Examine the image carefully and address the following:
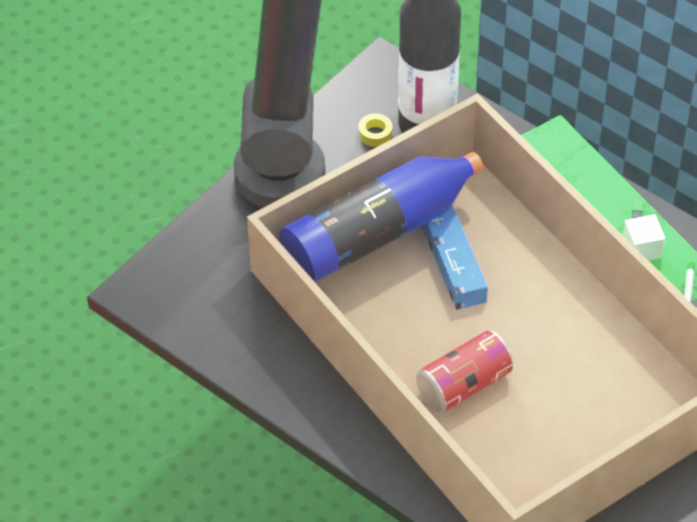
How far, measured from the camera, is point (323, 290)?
3.02 meters

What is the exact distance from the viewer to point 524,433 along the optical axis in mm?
2863

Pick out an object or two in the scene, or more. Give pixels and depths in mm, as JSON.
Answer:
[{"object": "block", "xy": [645, 237], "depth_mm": 3019}, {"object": "can", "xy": [464, 371], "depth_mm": 2852}]

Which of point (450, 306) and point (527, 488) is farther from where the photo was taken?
point (450, 306)

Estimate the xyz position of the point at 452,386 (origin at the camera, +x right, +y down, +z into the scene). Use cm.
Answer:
(13.9, 16.8, 284.3)

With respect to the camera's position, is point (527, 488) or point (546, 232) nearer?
point (527, 488)

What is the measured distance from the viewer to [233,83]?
428.6 centimetres

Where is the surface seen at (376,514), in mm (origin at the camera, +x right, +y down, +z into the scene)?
(48, 434, 3652)

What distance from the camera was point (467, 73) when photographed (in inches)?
169.20

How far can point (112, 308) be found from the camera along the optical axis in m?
3.00

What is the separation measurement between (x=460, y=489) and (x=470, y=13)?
184.3 cm

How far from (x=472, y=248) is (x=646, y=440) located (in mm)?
464

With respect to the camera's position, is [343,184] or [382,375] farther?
[343,184]

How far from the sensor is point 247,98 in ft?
10.03

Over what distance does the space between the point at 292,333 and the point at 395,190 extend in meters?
0.25

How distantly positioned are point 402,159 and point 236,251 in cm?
27.2

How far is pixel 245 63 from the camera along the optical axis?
431.9cm

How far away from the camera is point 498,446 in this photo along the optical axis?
2.85m
